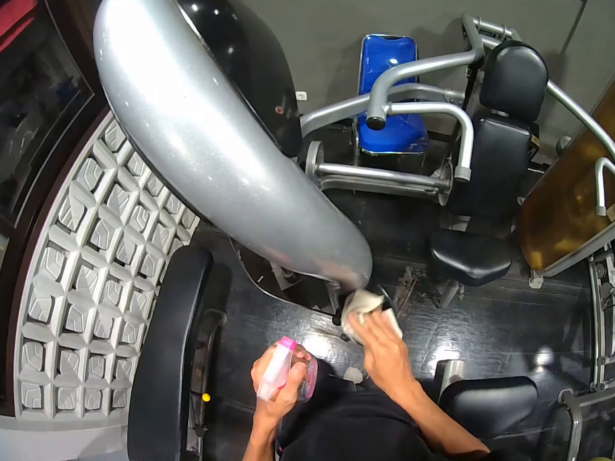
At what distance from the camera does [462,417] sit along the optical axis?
63.5cm

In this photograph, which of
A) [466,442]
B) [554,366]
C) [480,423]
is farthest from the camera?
[554,366]

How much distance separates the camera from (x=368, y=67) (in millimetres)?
1348

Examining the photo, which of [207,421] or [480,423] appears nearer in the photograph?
[480,423]

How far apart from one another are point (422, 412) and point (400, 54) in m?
1.627

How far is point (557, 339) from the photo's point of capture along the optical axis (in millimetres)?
1110

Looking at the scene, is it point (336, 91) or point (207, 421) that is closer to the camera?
point (207, 421)

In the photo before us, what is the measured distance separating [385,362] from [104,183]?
50.04 inches

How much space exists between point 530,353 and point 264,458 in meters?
1.699

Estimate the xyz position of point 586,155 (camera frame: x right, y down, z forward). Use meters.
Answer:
(1.564, -0.459, 0.895)

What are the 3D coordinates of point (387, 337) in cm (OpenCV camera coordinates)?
(13.2, 18.1, 42.0)

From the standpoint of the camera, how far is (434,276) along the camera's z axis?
151.6cm

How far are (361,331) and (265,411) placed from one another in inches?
7.87

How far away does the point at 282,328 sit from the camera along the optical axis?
1.434 meters

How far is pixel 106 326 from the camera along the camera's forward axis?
1.039 metres

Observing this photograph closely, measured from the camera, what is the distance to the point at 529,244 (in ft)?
4.348

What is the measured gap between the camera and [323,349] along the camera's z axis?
133.7 cm

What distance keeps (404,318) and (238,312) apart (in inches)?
36.21

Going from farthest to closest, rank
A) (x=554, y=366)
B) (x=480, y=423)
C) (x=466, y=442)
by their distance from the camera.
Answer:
(x=554, y=366) > (x=480, y=423) > (x=466, y=442)

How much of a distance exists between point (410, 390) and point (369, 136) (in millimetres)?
1173

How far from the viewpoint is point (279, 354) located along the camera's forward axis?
0.303 meters

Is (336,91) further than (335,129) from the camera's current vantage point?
No

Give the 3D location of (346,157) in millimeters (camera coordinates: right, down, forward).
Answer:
(257, -493, 1783)
